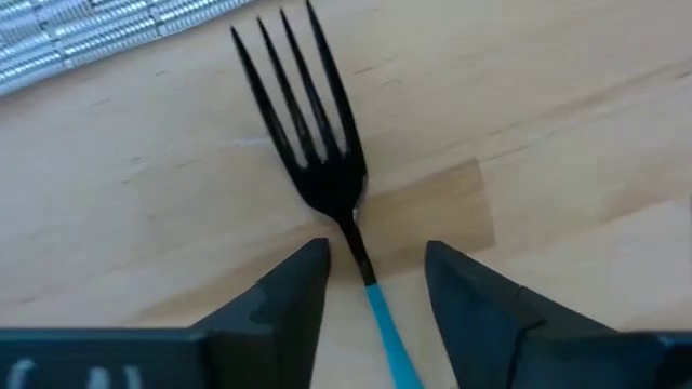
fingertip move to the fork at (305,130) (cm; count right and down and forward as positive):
[-2.3, -3.9, +0.7]
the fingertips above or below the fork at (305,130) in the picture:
below
